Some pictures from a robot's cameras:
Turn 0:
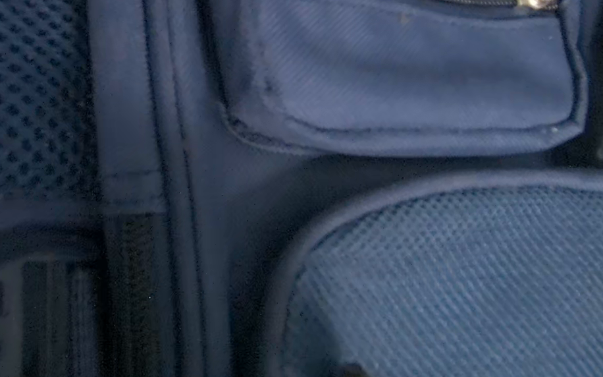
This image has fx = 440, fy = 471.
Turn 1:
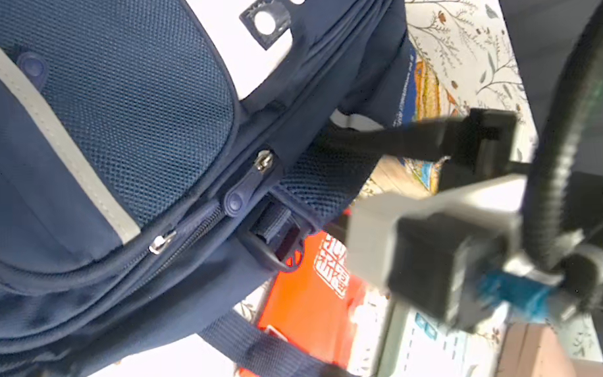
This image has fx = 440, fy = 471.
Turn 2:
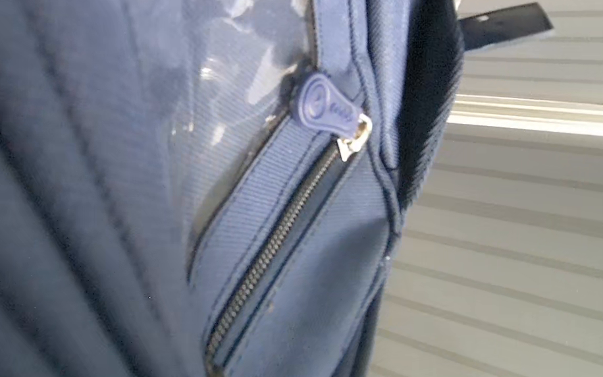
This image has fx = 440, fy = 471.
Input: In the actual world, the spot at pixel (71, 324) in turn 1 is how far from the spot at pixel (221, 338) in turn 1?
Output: 11.6 centimeters
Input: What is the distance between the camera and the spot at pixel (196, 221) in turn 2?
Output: 10.3 centimeters
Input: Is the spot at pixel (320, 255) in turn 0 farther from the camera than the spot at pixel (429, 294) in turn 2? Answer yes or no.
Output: no
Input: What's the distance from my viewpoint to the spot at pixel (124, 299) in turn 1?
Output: 18.3 centimeters
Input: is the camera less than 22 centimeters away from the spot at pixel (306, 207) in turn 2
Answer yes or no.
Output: yes
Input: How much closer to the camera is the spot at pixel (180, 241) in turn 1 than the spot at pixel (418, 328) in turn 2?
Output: 65.3 centimeters
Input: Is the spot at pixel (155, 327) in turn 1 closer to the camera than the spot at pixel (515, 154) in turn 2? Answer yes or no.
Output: yes
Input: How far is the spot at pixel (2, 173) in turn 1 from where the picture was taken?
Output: 14.5 centimeters
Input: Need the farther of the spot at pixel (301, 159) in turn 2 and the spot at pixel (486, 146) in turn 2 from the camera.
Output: the spot at pixel (486, 146) in turn 2
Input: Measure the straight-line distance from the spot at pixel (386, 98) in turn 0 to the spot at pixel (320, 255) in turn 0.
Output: 3.6 centimeters
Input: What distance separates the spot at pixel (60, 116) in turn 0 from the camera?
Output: 8.0 centimeters
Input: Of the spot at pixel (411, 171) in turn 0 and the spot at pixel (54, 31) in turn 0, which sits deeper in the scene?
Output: the spot at pixel (411, 171) in turn 0
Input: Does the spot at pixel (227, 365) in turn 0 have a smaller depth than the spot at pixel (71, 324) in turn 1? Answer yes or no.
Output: yes
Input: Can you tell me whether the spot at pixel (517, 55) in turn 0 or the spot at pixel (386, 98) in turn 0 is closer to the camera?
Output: the spot at pixel (386, 98) in turn 0
